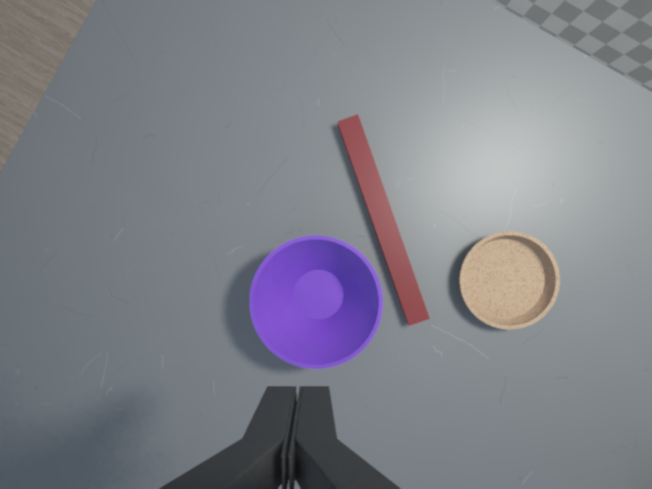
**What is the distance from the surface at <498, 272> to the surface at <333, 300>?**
~13 cm

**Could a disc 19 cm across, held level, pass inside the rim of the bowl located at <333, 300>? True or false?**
false

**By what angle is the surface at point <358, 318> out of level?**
~56 deg

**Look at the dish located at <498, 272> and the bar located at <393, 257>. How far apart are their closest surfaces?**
~3 cm

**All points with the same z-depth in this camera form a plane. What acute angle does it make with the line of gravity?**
~88 deg

